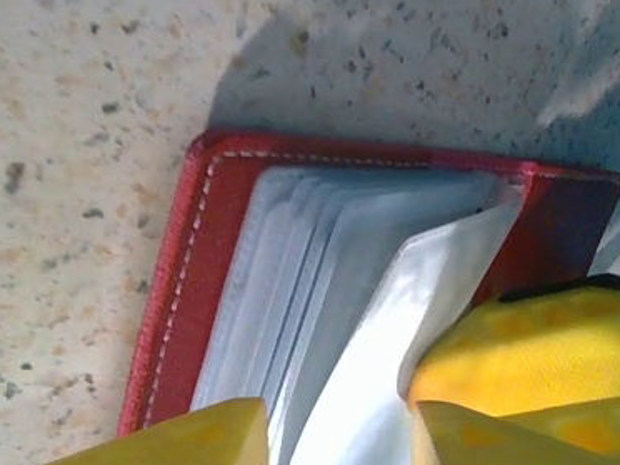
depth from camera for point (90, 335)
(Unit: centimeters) around 10.4 cm
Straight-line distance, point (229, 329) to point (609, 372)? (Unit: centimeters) around 10.2 cm
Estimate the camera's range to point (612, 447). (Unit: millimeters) around 120 mm
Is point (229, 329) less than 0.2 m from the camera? yes
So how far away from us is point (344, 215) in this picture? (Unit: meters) around 0.113 m
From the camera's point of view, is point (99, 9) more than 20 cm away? no
